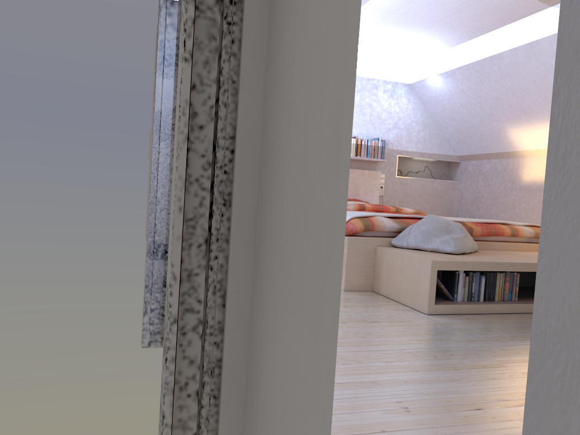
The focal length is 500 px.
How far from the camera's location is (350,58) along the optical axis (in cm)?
66

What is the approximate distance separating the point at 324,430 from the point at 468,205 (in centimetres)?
672

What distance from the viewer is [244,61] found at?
104 centimetres

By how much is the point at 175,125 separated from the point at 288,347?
503 mm

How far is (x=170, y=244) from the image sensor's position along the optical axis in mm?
1019

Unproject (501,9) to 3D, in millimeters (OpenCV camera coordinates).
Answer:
(1884, -1853, 4473)

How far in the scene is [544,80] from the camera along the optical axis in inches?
196

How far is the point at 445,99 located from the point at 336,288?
20.5 ft

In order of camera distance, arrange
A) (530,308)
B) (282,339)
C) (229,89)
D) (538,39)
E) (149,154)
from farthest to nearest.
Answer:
1. (149,154)
2. (538,39)
3. (530,308)
4. (229,89)
5. (282,339)

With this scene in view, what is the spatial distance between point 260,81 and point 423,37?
15.9 feet

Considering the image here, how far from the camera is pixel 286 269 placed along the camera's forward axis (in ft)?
2.81

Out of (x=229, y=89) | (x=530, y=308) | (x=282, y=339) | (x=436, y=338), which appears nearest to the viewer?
(x=282, y=339)

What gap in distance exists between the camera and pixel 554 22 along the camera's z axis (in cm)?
443

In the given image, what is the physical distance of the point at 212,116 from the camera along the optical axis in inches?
41.3

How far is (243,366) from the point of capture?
1078 millimetres

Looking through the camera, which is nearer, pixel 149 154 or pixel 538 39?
pixel 538 39

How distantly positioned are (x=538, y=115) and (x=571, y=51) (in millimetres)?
5180

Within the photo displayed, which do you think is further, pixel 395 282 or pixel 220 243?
pixel 395 282

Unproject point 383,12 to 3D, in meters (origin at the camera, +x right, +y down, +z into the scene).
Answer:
(0.88, -1.93, 4.73)

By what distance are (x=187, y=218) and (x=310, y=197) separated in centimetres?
38

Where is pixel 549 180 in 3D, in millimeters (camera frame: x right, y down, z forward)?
(400, -57, 776)

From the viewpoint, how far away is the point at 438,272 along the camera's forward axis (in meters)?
3.44

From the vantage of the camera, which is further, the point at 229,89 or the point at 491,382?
the point at 491,382
